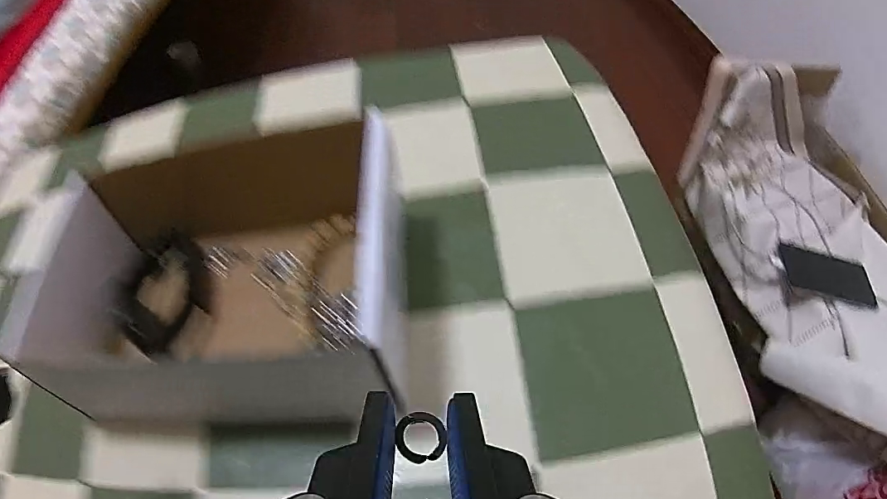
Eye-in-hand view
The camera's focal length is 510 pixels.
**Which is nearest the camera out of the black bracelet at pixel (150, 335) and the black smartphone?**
black bracelet

